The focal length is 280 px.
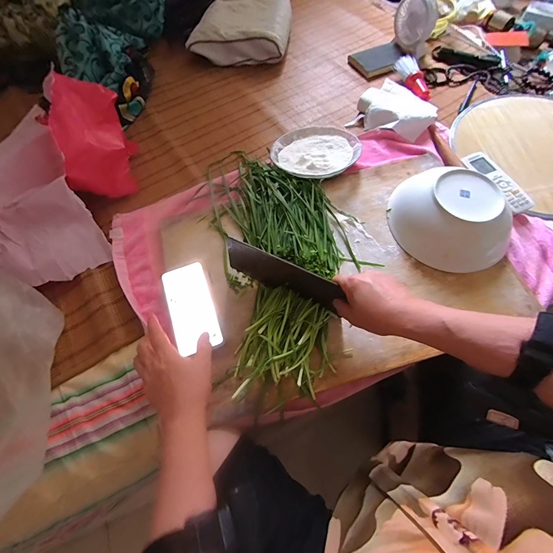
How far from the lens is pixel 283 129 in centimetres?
64.4

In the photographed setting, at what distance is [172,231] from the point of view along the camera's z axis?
529mm

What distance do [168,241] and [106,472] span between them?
0.366 m

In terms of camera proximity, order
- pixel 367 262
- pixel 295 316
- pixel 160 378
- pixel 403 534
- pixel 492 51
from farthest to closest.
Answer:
pixel 492 51 > pixel 367 262 > pixel 295 316 > pixel 160 378 > pixel 403 534

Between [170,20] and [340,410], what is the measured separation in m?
1.243

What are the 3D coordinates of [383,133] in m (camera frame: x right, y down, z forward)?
(0.232, -0.312, 0.611)

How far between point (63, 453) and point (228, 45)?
36.92 inches

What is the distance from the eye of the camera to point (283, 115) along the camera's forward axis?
676 mm

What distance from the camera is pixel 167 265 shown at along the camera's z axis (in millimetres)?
508

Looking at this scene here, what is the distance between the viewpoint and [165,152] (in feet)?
2.111

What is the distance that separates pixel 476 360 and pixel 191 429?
1.026 feet

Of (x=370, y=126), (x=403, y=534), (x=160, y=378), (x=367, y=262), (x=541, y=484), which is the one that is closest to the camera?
(x=541, y=484)

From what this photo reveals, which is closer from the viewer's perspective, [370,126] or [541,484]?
[541,484]

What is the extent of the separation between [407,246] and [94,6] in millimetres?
998

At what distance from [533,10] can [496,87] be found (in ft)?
1.527

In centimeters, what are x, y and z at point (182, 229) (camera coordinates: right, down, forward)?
(-17.8, -9.0, 53.2)

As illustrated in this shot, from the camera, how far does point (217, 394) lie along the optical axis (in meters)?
0.418

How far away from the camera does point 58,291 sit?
479 mm

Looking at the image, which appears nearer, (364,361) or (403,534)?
(403,534)

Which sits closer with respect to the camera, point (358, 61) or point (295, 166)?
point (295, 166)

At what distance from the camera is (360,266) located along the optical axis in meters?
0.484

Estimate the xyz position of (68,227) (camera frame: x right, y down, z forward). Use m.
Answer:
(-0.382, -0.091, 0.514)

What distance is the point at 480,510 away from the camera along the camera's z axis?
22.3cm
